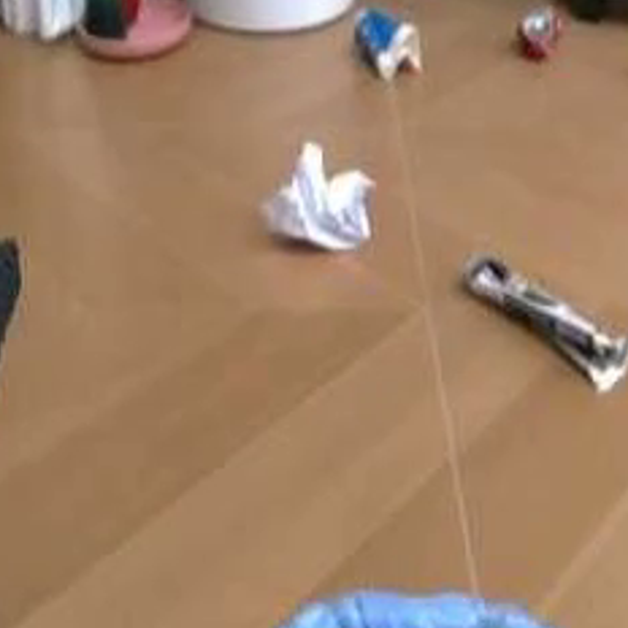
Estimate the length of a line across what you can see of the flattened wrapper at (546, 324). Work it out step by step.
Physical size: about 20.1 cm
Edge pixels: (460, 276), (625, 369)
Size in pixels = sqrt((625 - 460)^2 + (369 - 276)^2) = 189 px
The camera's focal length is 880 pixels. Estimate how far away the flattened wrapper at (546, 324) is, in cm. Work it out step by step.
Depth = focal length * physical size / size in pixels = 880 * 20.1 / 189 = 93.6 cm
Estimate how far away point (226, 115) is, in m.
1.391
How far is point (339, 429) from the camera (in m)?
0.865
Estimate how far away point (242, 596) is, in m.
0.718
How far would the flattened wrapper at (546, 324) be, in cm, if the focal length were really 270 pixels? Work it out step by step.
Depth = focal length * physical size / size in pixels = 270 * 20.1 / 189 = 28.7 cm
